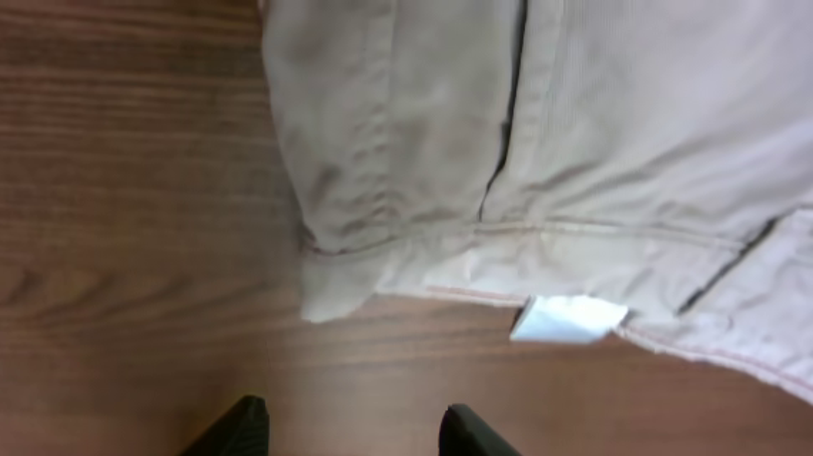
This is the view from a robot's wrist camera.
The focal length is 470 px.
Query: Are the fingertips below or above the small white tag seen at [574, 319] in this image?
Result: Below.
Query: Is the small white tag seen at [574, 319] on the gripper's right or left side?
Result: Right.
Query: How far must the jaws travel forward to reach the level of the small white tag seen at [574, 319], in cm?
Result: Approx. 8.7 cm.
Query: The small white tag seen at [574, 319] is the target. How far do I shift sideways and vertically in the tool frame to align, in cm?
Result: Right by 8.8 cm, then down by 3.3 cm.
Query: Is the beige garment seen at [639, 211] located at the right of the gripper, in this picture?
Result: Yes.
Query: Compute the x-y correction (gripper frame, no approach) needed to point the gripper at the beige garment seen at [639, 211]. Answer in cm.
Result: Right by 8.8 cm, then up by 2.3 cm.
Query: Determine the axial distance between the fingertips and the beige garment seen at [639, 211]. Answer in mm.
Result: Approx. 64 mm.
